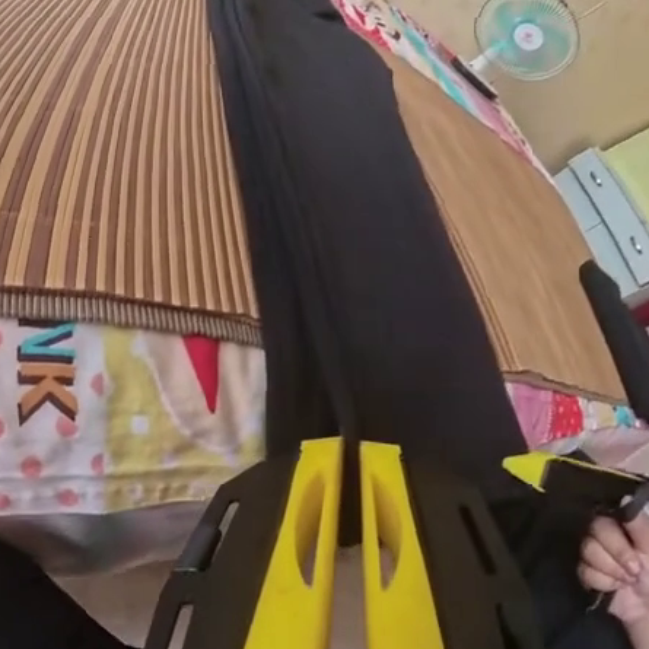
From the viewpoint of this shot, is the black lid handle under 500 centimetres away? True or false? The camera can't see the black lid handle from here.
